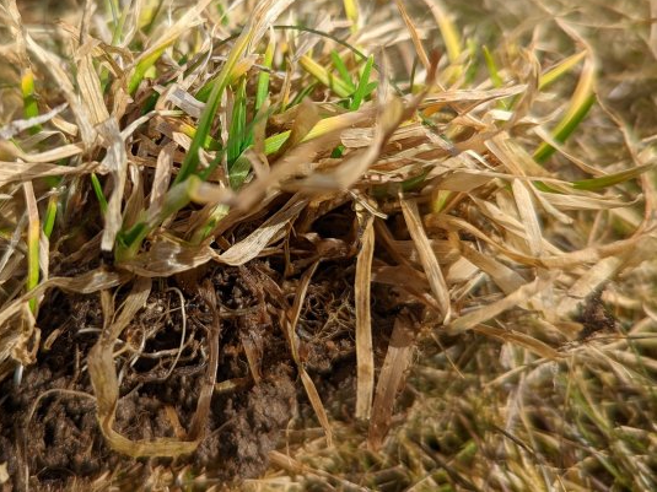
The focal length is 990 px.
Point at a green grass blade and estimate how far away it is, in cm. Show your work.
Pixel: (209, 113)
Edges: (179, 183), (246, 34)
Apparent size = sqrt((246 - 179)^2 + (183 - 34)^2) = 163 px
Physical size ≈ 2.2 cm
Depth = focal length * physical size / apparent size = 990 * 2.2 / 163 = 13.4 cm
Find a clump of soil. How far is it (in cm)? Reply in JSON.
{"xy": [165, 379], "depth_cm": 14.5}
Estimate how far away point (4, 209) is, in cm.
15.4
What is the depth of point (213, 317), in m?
0.144
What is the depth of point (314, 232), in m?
0.151
